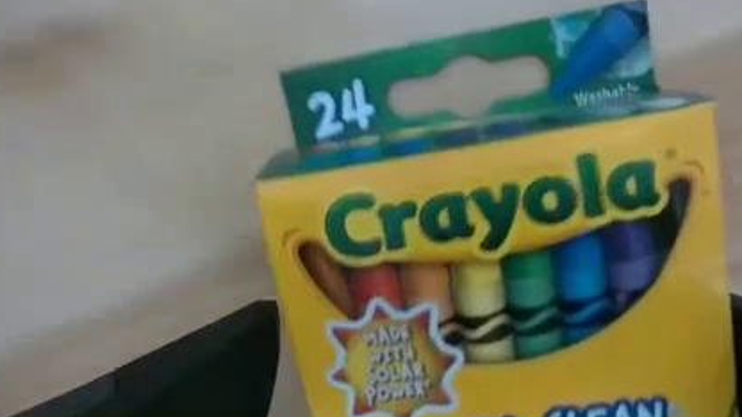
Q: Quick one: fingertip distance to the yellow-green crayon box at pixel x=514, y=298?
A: 2.3 cm
